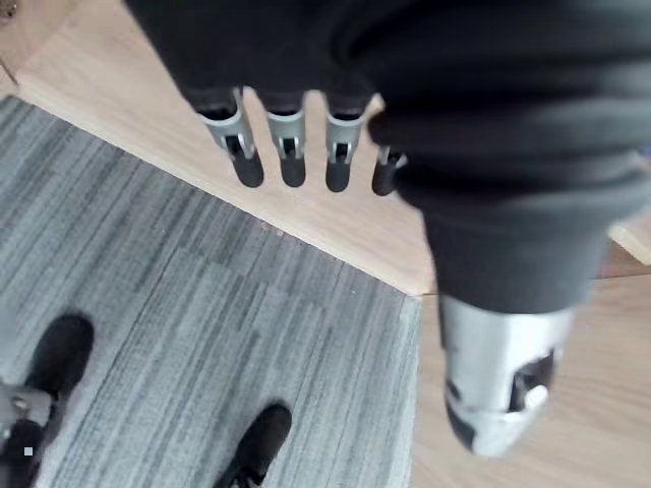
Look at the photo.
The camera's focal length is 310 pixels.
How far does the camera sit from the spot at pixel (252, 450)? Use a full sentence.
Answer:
The picture puts the spot at pixel (252, 450) at a depth of 0.529 m.
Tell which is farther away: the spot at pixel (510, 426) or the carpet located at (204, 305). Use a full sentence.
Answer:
When the spot at pixel (510, 426) and the carpet located at (204, 305) are compared by camera distance, the farther is the carpet located at (204, 305).
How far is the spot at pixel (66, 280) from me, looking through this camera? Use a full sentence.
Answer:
Seen from the camera, the spot at pixel (66, 280) lies at a depth of 0.475 m.
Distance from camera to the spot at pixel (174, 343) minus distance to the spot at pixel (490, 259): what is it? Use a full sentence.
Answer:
How much farther the spot at pixel (174, 343) is than the spot at pixel (490, 259) from the camera: 0.457 m.
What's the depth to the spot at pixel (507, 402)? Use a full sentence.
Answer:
The range from the camera to the spot at pixel (507, 402) is 0.094 m.
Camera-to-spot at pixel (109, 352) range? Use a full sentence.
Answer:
The range from the camera to the spot at pixel (109, 352) is 0.485 m.
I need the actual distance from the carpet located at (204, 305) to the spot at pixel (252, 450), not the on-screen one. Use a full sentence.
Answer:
The straight-line distance between the carpet located at (204, 305) and the spot at pixel (252, 450) is 0.264 m.
